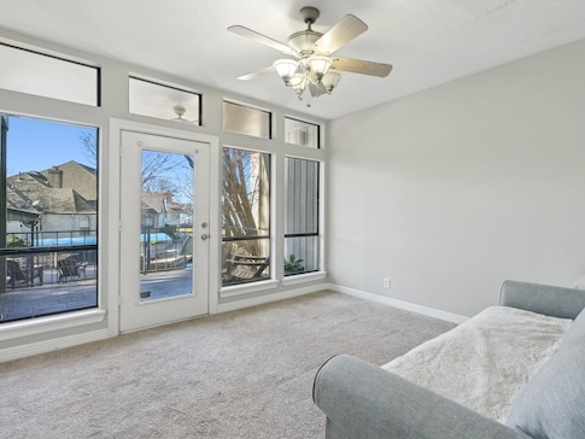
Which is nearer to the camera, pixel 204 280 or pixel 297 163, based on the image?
pixel 204 280

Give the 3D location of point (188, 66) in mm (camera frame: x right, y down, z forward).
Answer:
(-1020, -1528, 3436)

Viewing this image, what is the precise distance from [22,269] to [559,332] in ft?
13.1

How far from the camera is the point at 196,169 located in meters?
3.92

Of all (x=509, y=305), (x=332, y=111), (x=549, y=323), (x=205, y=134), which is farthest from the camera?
(x=332, y=111)

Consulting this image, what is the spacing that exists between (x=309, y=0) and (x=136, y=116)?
2145 mm

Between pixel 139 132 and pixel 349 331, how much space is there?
2.93m

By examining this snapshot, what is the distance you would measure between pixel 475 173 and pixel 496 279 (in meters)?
1.10

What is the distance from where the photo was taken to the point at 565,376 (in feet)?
2.46

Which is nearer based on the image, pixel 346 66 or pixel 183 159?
pixel 346 66

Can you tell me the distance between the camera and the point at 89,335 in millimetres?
3325

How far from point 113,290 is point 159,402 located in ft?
5.09

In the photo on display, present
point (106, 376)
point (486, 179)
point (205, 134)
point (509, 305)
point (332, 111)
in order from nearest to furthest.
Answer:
point (509, 305), point (106, 376), point (486, 179), point (205, 134), point (332, 111)

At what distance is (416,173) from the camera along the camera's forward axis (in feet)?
12.9

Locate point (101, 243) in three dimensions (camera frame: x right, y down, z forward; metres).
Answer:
(-1.79, 0.22, 3.40)

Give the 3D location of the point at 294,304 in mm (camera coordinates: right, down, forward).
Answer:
(49, 1088, 4396)

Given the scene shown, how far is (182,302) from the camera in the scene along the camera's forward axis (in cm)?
387

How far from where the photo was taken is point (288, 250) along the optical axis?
501 cm

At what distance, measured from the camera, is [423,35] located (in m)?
2.65

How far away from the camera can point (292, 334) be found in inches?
132

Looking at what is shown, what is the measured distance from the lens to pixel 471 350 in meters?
1.59

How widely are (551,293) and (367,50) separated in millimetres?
2390

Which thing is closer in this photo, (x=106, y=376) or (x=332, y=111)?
(x=106, y=376)
